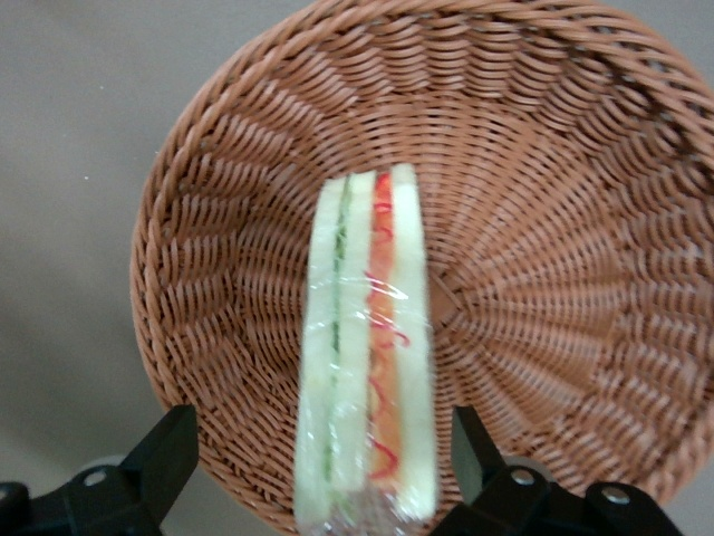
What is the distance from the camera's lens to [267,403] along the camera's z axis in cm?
26.5

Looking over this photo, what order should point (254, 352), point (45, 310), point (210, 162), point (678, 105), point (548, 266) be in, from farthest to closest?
point (45, 310) → point (254, 352) → point (548, 266) → point (210, 162) → point (678, 105)

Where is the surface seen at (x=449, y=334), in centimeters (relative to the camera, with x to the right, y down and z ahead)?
(5.1, 3.4, 24.6)

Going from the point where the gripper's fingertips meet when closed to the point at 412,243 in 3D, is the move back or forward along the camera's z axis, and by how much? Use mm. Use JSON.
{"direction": "forward", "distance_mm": 21}

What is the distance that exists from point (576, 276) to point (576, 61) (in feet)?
0.35

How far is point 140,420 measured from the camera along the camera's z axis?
0.30 metres

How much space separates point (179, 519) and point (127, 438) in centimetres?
7.2

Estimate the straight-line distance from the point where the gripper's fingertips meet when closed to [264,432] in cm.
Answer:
11.2

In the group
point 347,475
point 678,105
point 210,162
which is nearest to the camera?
point 347,475

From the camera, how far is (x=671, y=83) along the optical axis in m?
0.17

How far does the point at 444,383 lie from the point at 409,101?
15.8cm

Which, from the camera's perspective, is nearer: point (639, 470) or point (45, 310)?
point (639, 470)

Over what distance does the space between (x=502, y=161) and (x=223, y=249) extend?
15.7 centimetres

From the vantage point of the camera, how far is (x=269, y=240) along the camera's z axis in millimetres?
247

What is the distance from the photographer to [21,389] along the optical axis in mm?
300

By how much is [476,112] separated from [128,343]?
25.5 centimetres

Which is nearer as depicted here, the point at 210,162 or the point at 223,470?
the point at 210,162

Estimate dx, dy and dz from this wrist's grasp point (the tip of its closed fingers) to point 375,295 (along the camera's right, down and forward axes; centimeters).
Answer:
(1.8, -4.4, 0.9)

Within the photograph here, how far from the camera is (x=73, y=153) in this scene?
0.26 metres

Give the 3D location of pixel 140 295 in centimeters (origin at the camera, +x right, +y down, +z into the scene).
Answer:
(-11.0, 1.1, 21.5)

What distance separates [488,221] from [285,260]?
0.371 ft

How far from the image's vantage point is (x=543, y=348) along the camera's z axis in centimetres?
24.2

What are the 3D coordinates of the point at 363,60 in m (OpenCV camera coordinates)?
(0.001, -0.097, 0.196)

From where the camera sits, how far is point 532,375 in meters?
0.25

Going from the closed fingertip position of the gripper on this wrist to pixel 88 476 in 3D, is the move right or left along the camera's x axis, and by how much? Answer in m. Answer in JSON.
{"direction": "left", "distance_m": 0.054}

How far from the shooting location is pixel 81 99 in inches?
9.74

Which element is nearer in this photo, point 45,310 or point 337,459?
point 337,459
